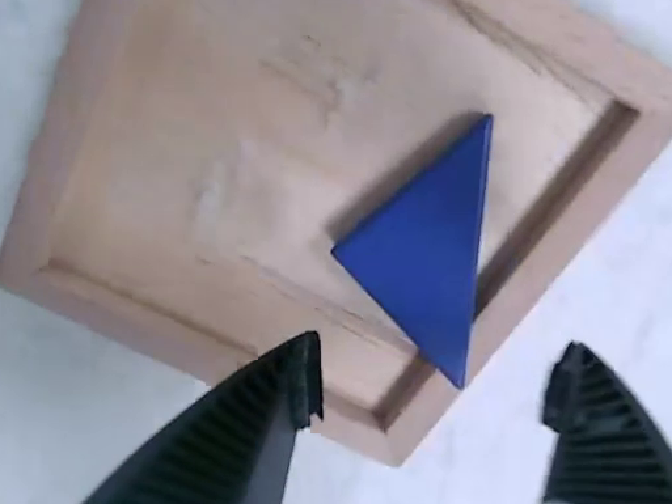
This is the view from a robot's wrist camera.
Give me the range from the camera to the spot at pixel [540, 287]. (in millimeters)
Approx. 150 millimeters
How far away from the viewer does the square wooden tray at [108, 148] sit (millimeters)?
Approx. 138 millimeters
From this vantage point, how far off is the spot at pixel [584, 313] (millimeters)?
Approx. 154 millimeters
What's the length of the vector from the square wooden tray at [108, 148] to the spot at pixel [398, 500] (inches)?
Approx. 5.6 inches
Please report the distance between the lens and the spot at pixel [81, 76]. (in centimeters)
Approx. 12.8 centimeters
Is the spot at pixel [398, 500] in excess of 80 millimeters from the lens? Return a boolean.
True
